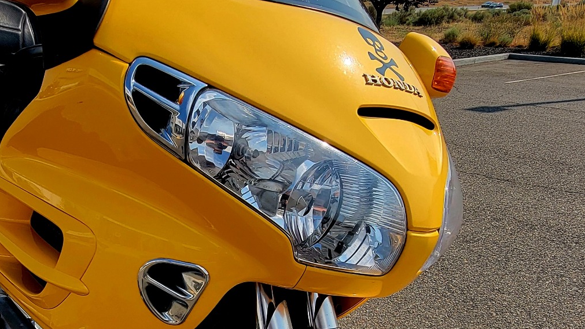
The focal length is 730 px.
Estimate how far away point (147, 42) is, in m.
1.12
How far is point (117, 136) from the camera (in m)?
1.16
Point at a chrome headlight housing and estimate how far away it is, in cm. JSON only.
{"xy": [274, 171], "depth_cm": 103.4}
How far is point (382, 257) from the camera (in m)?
1.04
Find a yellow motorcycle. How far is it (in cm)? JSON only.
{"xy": [210, 256], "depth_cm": 110.9}
